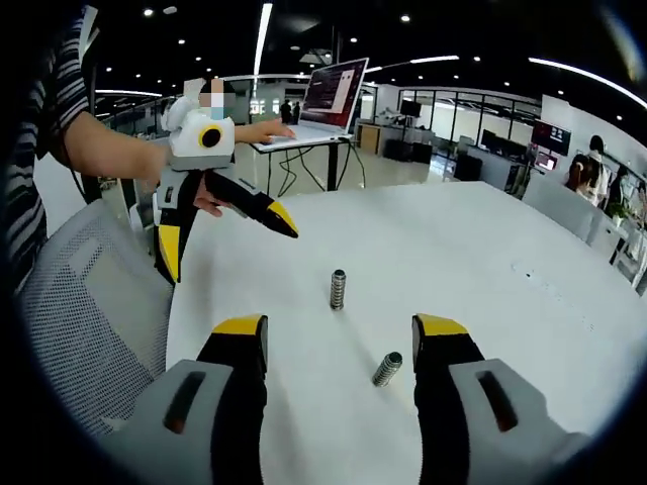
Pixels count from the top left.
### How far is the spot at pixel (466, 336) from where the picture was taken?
Around 7 cm

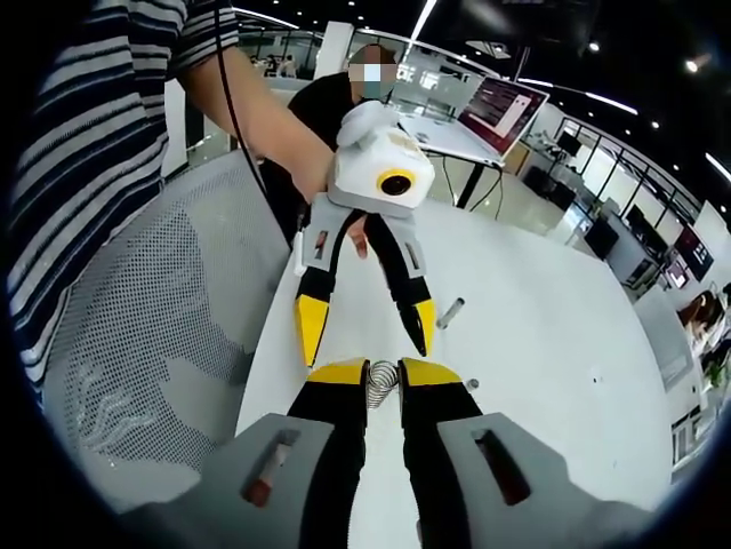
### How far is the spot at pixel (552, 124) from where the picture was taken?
Around 338 cm

